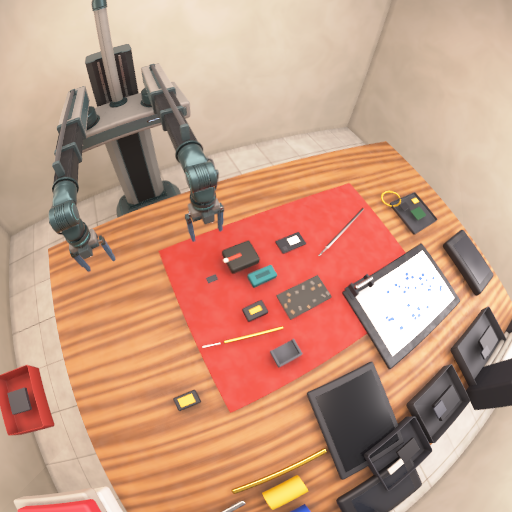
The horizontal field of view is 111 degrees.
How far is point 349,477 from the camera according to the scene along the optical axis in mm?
610

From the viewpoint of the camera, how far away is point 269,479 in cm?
59.4

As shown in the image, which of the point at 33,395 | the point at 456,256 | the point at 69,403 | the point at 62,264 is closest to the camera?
the point at 33,395

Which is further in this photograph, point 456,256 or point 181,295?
point 456,256

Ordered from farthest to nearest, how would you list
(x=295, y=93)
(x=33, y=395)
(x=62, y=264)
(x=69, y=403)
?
(x=295, y=93), (x=69, y=403), (x=62, y=264), (x=33, y=395)

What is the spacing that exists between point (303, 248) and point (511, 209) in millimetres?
1965

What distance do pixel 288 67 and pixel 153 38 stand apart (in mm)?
1139

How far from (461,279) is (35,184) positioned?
2.864m

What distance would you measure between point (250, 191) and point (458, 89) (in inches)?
79.74

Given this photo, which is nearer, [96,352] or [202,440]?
[202,440]

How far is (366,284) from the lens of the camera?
939mm

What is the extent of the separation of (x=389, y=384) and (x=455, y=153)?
6.865 feet

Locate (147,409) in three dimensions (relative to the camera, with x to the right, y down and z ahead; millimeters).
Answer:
(-336, 475, 677)

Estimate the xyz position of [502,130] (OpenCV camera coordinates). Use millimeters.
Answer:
(1892, -963, 1234)

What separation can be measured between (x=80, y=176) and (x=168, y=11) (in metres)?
1.398

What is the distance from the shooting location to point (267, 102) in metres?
2.071

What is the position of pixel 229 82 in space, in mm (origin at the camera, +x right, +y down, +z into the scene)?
(-205, -1342, 1740)

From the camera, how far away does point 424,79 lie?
5.409ft

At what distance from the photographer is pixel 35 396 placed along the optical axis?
1.845 ft

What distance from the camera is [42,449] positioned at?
979 mm

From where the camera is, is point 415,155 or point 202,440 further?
point 415,155

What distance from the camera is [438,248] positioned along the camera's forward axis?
109.7 centimetres

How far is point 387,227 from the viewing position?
111.8 centimetres
